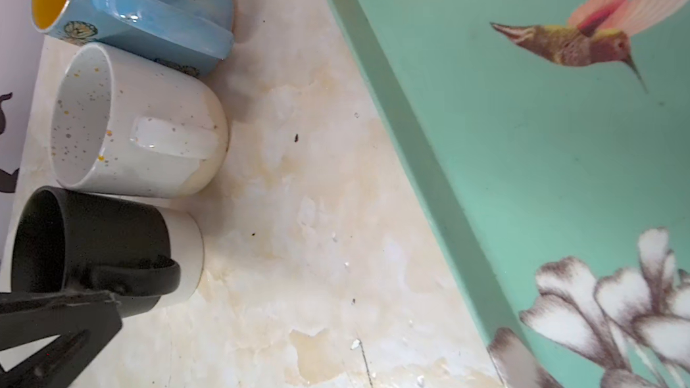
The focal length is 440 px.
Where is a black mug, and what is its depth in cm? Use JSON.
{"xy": [91, 241], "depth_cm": 26.2}
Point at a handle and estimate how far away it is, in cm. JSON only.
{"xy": [165, 22], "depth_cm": 25.7}
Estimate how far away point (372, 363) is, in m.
0.236
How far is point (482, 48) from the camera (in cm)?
21.3
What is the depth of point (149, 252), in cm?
29.5
